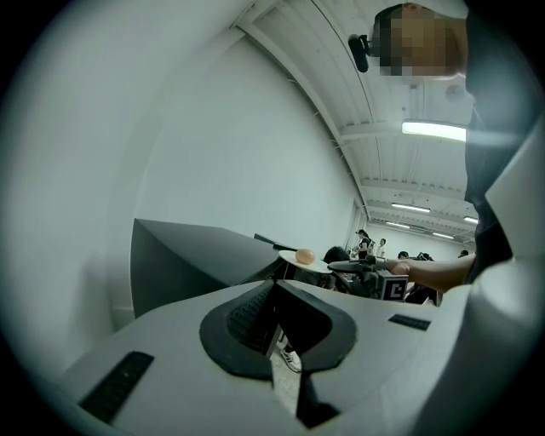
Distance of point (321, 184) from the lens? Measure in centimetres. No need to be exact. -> About 184 cm
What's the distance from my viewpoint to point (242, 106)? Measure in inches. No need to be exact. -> About 33 in
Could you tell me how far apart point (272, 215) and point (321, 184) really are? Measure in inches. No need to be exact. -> About 42 in
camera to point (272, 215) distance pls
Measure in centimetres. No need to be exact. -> About 126 cm
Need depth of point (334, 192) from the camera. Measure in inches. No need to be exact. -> About 86 in
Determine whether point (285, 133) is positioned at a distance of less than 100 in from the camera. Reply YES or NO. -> YES
